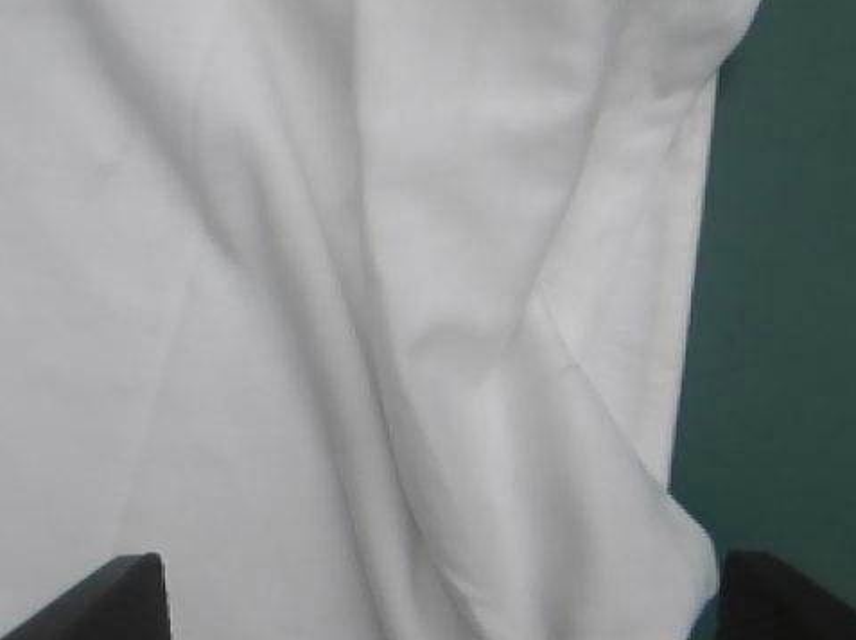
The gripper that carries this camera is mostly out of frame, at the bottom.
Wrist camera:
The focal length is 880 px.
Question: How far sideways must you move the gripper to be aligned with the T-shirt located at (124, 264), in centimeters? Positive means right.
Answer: -8.9

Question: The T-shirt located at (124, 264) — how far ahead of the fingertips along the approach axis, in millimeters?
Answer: 149

